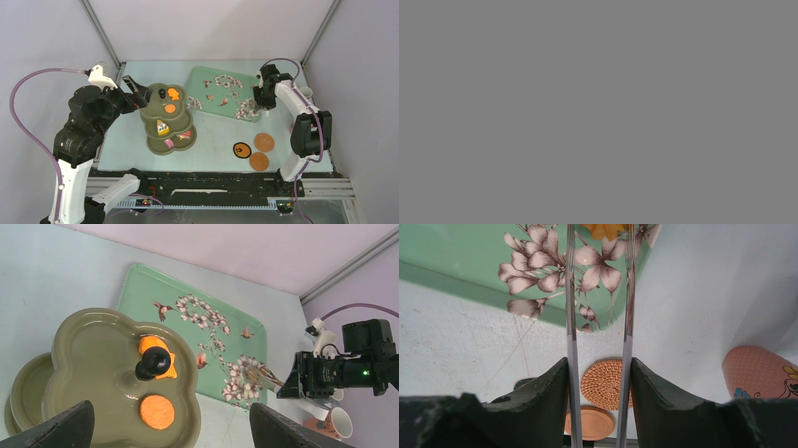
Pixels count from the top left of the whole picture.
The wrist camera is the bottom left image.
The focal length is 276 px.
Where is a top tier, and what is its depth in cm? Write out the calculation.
Position in the image: (92, 362)
Edges: (51, 376), (197, 403)
Size in the image = sqrt((197 - 51)^2 + (403 - 376)^2) = 148 px
True size: about 17.2 cm
Distance from the camera = focal length * true size / size in the image = 276 * 17.2 / 148 = 32.1 cm
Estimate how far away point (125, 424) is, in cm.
29.9
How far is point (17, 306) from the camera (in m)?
0.55
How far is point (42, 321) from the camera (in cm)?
56.1
